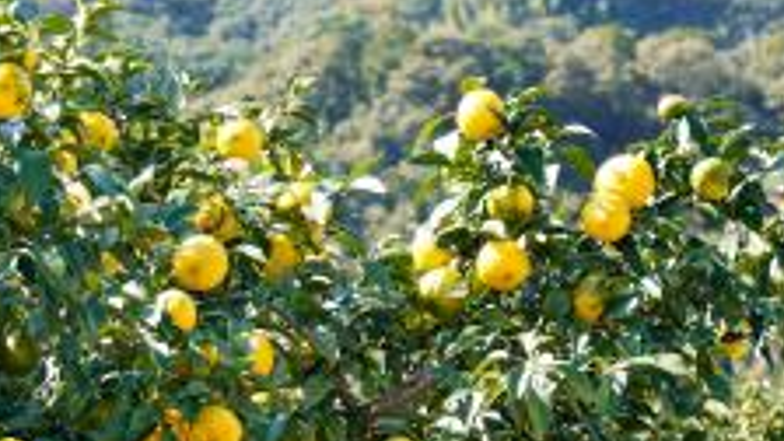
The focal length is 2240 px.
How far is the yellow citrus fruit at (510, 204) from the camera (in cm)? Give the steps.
Edge pixels: (485, 204), (536, 204)
Actual size ≈ 5.4 cm
Apparent size = 536 - 485 = 51 px
Depth = focal length · actual size / apparent size = 2240 · 5.4 / 51 = 237.2 cm
